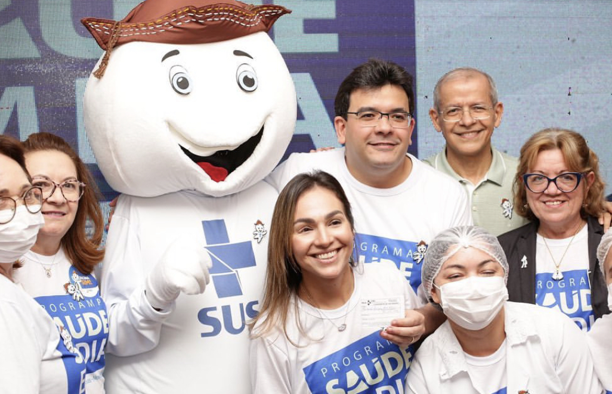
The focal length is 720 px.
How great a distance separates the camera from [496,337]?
93.2 inches

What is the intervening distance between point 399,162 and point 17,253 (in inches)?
53.7

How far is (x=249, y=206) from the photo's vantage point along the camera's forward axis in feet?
8.69

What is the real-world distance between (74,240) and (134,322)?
0.36 meters

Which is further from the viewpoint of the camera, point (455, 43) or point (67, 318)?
point (455, 43)

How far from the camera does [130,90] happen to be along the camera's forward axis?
7.97 feet

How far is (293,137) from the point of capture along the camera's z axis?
3667 millimetres

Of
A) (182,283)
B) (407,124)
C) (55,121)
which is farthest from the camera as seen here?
(55,121)

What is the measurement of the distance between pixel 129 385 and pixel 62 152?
2.75 ft

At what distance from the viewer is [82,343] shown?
91.1 inches

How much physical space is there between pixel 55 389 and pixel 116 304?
526 millimetres

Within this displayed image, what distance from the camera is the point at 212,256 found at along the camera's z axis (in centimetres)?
255

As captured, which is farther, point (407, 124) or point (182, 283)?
point (407, 124)

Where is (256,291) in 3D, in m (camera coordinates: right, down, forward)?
(-0.17, 0.33, 2.56)

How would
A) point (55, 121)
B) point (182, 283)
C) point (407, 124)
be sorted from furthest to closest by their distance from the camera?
point (55, 121) → point (407, 124) → point (182, 283)

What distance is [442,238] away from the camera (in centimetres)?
241

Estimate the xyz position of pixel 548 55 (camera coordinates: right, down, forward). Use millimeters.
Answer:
(1254, -731, 3746)

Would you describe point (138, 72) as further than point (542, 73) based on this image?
No

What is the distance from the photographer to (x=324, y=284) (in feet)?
7.94

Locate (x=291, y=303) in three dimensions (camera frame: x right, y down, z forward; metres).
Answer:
(-0.05, 0.35, 2.42)

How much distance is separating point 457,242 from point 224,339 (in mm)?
864

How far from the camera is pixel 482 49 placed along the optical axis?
3715 millimetres

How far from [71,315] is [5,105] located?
5.29 feet
